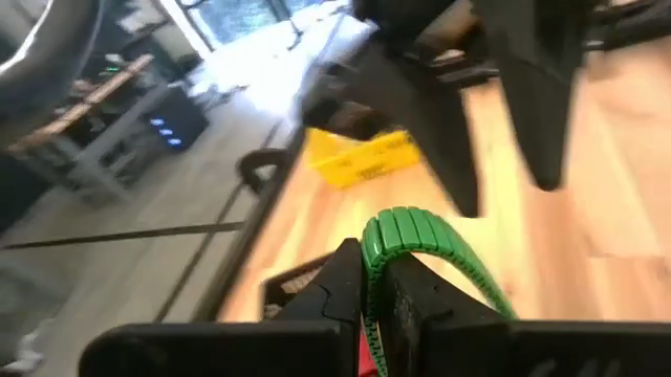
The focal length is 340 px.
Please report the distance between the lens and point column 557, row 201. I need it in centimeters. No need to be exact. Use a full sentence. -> The estimated depth of point column 557, row 201 from the camera is 30 cm.
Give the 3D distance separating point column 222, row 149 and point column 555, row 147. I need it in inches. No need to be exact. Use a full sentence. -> Point column 222, row 149 and point column 555, row 147 are 126 in apart.
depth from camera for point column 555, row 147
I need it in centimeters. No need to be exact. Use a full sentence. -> The camera is separated from point column 555, row 147 by 10 cm.
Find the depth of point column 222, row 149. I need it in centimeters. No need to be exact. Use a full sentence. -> The estimated depth of point column 222, row 149 from the camera is 309 cm.
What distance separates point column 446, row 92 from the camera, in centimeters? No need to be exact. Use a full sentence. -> Along the camera's viewing axis, point column 446, row 92 is 15 cm out.
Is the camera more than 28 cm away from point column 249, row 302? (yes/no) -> yes
